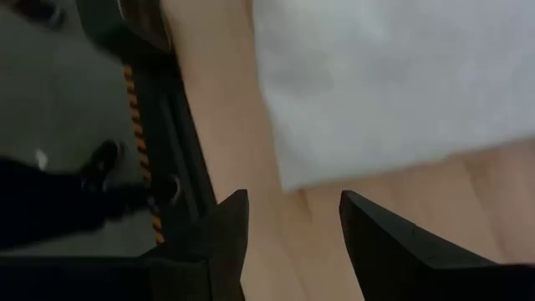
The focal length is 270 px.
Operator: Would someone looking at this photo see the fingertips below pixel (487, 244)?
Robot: No.
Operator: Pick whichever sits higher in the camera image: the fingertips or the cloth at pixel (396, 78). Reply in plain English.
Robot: The cloth at pixel (396, 78) is higher in the camera image.
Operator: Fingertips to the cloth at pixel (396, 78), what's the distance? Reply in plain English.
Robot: The Euclidean distance from the gripper fingertips to the cloth at pixel (396, 78) is 10.9 cm.
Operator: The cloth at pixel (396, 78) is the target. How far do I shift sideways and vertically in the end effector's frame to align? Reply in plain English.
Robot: To center the cloth at pixel (396, 78) on the tool axis, the gripper moves 6.8 cm right and 4.0 cm up.
